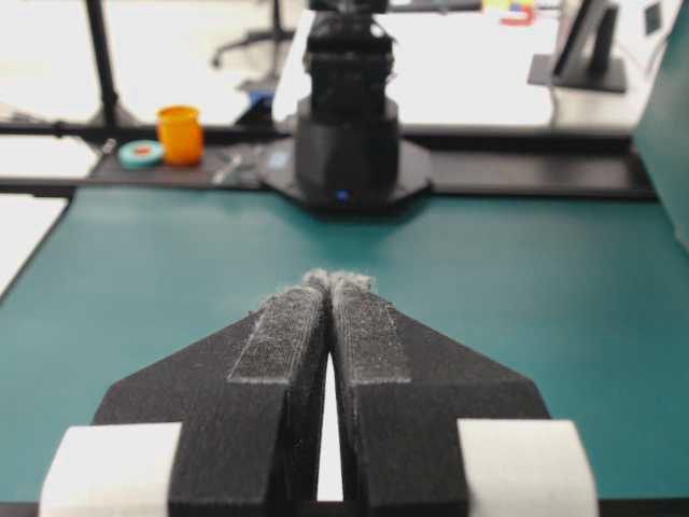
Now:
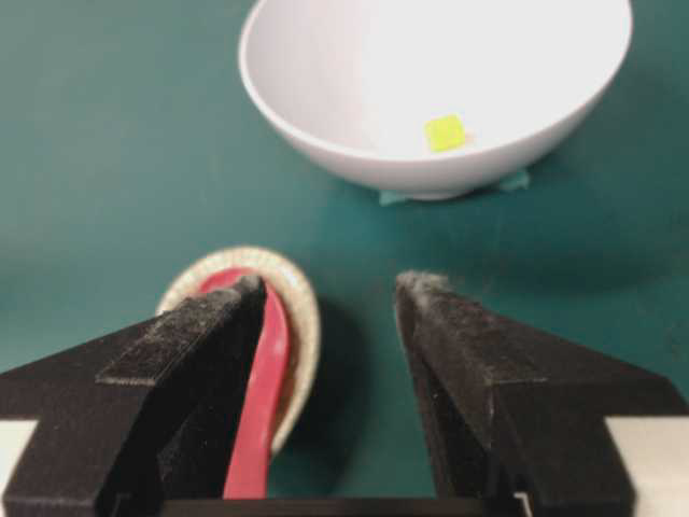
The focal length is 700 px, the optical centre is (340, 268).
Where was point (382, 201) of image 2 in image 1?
out of view
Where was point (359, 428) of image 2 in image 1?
out of view
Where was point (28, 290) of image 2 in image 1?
out of view
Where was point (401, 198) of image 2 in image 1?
out of view
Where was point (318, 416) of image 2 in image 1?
out of view
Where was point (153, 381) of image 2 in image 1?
on the gripper
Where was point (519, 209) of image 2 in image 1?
out of view
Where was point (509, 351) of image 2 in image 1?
on the gripper
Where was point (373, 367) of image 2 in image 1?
out of view
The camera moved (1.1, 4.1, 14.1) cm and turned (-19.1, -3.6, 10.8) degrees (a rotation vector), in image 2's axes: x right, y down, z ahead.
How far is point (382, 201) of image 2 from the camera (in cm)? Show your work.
Same point in image 1: out of view, so can't triangulate
Depth by eye ≈ 31.6 cm
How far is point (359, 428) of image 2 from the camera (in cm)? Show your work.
Same point in image 1: out of view, so can't triangulate
Depth by eye ≈ 25.2 cm
